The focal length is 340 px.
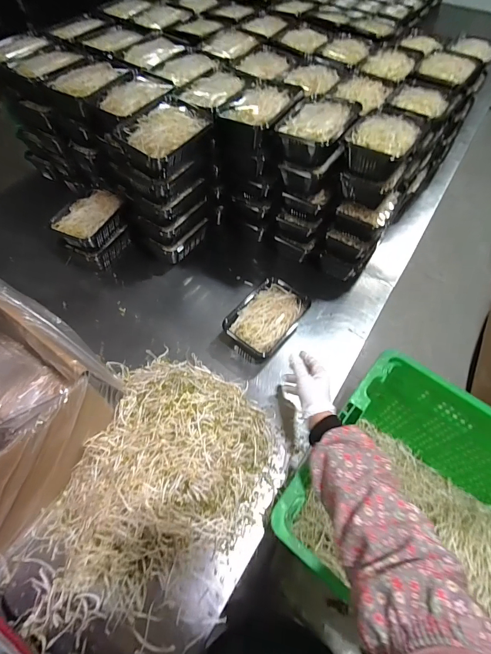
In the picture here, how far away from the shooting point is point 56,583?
0.512 metres

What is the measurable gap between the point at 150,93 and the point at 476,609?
946 mm

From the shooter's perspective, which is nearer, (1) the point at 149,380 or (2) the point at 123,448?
(2) the point at 123,448

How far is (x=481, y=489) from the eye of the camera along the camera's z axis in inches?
29.25

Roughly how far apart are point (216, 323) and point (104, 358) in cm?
25.4

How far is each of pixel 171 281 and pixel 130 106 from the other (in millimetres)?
380

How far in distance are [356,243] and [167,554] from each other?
2.300 feet

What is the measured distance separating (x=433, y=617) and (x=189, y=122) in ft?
2.606

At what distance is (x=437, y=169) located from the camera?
107.4cm

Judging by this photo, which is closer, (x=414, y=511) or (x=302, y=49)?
(x=414, y=511)

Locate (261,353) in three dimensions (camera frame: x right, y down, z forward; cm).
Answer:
(3.3, 5.3, 68.0)

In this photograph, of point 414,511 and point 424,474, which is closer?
point 414,511

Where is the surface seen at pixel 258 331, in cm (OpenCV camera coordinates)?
(2.6, 1.0, 69.4)

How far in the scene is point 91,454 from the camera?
22.15 inches

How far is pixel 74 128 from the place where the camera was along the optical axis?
31.38 inches

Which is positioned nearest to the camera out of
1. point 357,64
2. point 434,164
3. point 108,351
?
point 108,351

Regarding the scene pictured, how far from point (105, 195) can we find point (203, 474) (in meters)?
0.699

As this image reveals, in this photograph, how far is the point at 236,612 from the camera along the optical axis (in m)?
0.887

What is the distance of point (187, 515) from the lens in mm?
537

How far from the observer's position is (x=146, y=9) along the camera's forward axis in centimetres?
99.1

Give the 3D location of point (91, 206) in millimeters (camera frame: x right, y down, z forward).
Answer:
(-365, -285, 797)

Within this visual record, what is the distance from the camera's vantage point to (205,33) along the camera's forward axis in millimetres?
900

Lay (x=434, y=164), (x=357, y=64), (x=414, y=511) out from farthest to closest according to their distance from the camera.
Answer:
(x=434, y=164)
(x=357, y=64)
(x=414, y=511)
